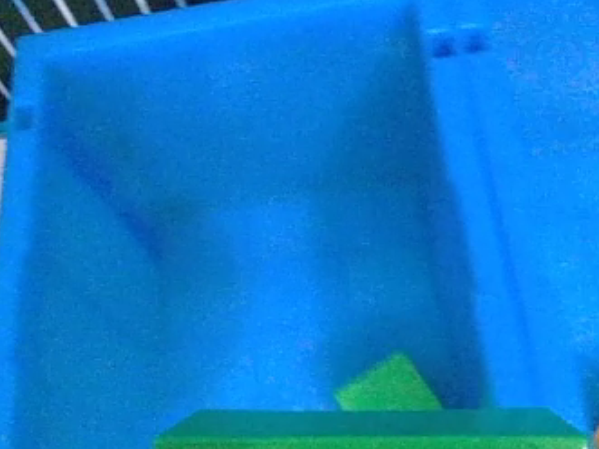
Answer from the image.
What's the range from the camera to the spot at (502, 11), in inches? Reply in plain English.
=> The spot at (502, 11) has a depth from the camera of 9.9 inches.
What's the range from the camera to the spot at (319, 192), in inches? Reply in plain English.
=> The spot at (319, 192) has a depth from the camera of 13.2 inches.
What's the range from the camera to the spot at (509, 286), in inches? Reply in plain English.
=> The spot at (509, 286) has a depth from the camera of 7.4 inches.
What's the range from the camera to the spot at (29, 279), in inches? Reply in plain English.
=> The spot at (29, 279) has a depth from the camera of 8.8 inches.
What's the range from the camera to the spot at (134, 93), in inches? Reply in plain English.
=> The spot at (134, 93) has a depth from the camera of 10.8 inches.
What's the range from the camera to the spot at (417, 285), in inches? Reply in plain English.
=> The spot at (417, 285) has a depth from the camera of 12.2 inches.
